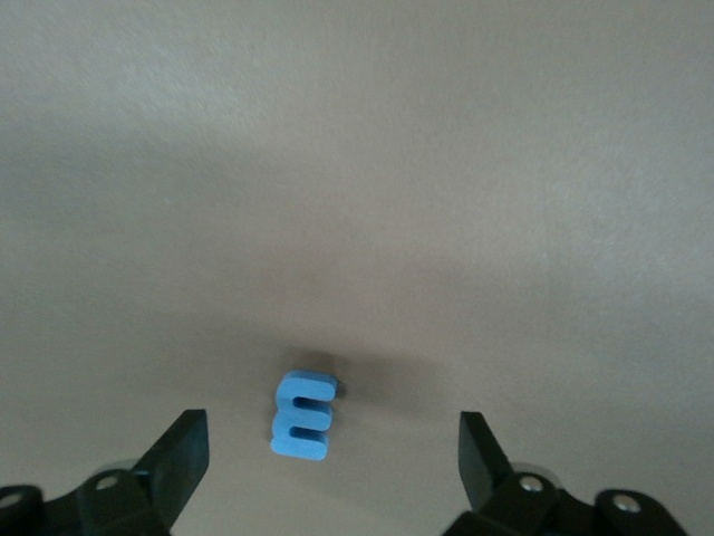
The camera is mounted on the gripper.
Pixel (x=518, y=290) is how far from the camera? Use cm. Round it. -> 17 cm
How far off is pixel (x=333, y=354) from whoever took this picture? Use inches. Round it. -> 7 in
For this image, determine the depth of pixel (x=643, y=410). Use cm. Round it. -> 18 cm
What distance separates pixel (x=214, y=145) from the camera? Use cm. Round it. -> 17 cm
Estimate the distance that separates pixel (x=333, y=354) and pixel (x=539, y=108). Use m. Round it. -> 0.12 m
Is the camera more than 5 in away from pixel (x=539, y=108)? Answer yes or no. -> yes
